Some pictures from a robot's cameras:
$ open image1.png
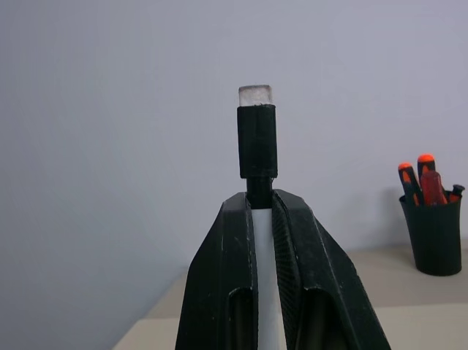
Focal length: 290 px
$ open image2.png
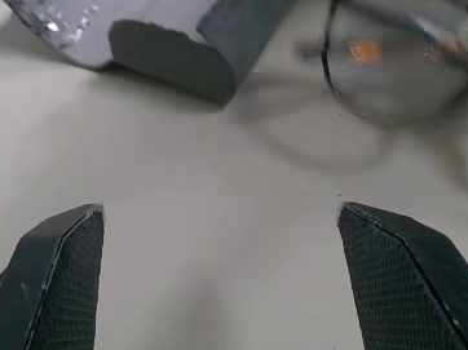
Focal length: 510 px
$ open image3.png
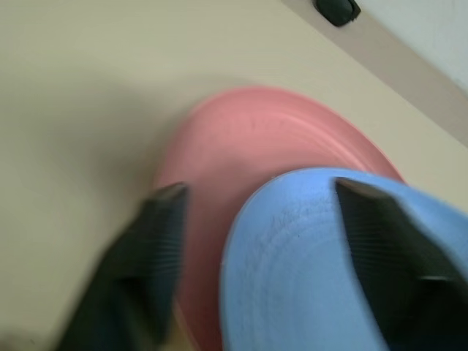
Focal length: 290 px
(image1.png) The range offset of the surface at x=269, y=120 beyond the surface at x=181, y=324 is 41mm.
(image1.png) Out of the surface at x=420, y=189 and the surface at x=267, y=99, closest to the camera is the surface at x=267, y=99.
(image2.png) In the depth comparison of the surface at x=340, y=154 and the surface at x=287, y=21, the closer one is the surface at x=340, y=154.
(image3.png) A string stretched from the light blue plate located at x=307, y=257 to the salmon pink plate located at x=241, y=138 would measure 89mm.
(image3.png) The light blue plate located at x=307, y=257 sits 165mm from the camera.
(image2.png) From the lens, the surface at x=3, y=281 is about 67mm away.
